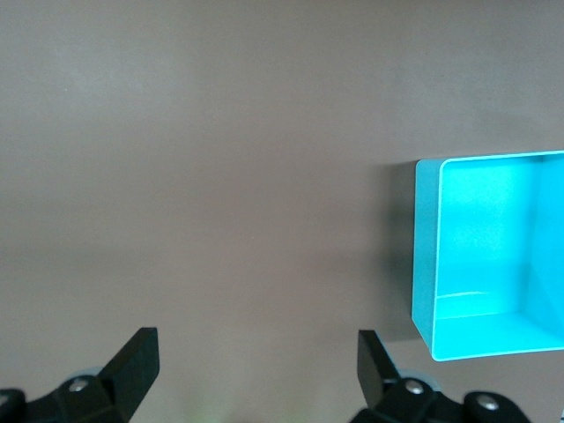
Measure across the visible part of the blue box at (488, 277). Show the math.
True size ≈ 32.4 cm
Endpoints: (488, 156), (488, 355)
Size in the image = 355 - 156 = 199 px
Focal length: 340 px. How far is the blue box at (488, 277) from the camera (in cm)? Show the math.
Distance from the camera = focal length × true size / size in the image = 340 × 32.4 / 199 = 55.4 cm
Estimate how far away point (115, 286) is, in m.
0.59
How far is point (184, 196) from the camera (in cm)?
55.8
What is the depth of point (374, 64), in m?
0.52
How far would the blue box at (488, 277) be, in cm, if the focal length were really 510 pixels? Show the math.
Distance from the camera = focal length × true size / size in the image = 510 × 32.4 / 199 = 83.0 cm
